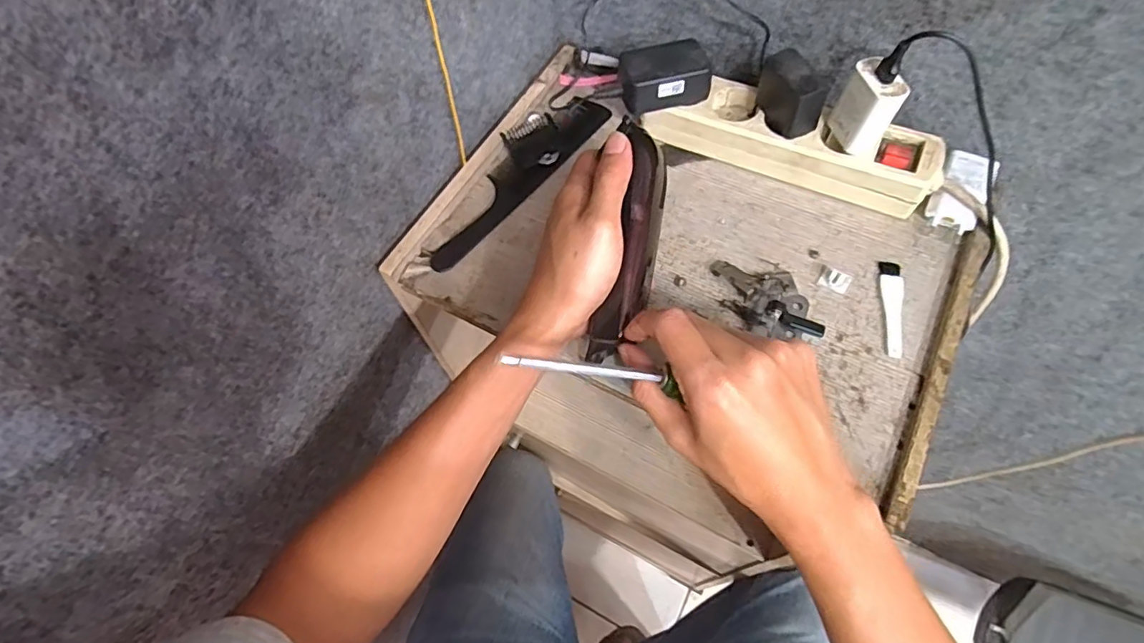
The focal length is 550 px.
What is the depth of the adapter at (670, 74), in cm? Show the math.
Edge pixels: (621, 87), (711, 68)
Actual span parallel to the image plane ≈ 7.4 cm
Apparent span = √((711 - 621)² + (87 - 68)²) = 92 px
Distance = focal length · actual span / apparent span = 550 · 7.4 / 92 = 44.2 cm
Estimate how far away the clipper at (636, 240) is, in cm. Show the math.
Edge pixels: (639, 126), (603, 361)
Actual span parallel to the image plane ≈ 16.3 cm
Apparent span = √((639 - 603)² + (361 - 126)²) = 238 px
Distance = focal length · actual span / apparent span = 550 · 16.3 / 238 = 37.7 cm
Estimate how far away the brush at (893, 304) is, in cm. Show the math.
Edge pixels: (891, 262), (891, 357)
Actual span parallel to the image plane ≈ 6.9 cm
Apparent span = 357 - 262 = 95 px
Distance = focal length · actual span / apparent span = 550 · 6.9 / 95 = 39.9 cm
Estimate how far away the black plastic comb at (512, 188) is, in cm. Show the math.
Edge pixels: (428, 265), (598, 103)
Actual span parallel to the image plane ≈ 20.3 cm
Apparent span = √((598 - 428)² + (265 - 103)²) = 235 px
Distance = focal length · actual span / apparent span = 550 · 20.3 / 235 = 47.5 cm
